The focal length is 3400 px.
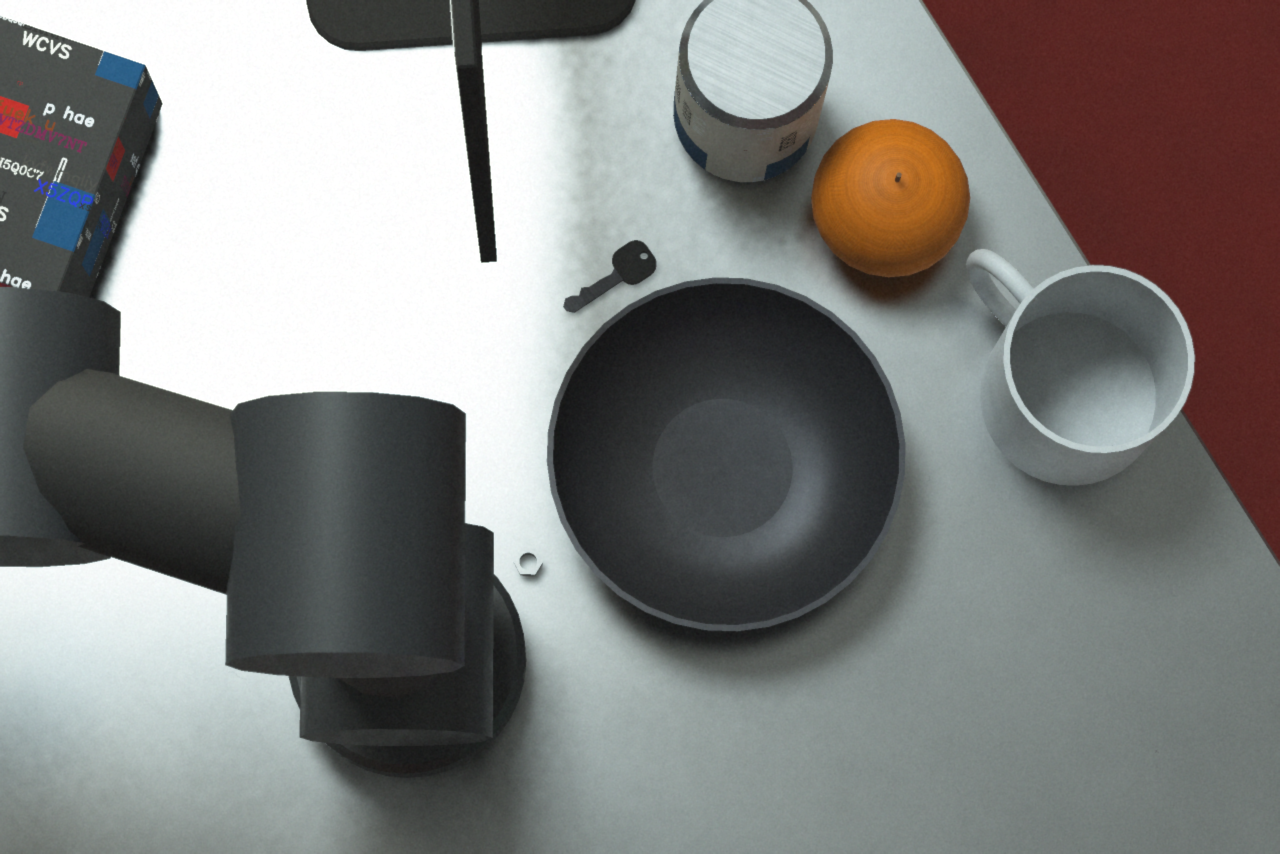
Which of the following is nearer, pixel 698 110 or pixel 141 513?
pixel 141 513

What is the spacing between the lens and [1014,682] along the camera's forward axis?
168.5 centimetres

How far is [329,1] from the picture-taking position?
1731 mm

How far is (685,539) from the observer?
1690 millimetres

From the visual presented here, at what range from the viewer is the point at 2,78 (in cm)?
165.6

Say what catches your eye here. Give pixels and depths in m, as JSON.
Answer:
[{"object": "can", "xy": [751, 85], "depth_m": 1.623}, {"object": "bowl", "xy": [726, 454], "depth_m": 1.699}]

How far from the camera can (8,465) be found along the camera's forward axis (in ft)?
4.203

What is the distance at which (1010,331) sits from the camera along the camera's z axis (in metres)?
1.618

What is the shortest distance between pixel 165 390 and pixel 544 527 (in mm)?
418

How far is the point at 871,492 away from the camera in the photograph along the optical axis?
1676mm

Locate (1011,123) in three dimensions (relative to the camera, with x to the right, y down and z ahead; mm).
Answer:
(278, -227, 2539)

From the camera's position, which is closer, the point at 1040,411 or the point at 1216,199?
the point at 1040,411

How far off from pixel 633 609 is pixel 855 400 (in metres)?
0.151

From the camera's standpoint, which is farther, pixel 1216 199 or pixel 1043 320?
pixel 1216 199

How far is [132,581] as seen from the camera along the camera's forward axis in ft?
5.531

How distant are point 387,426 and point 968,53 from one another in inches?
54.38

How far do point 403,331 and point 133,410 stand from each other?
438 millimetres

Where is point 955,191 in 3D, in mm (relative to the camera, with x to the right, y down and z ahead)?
(155, -116, 1666)
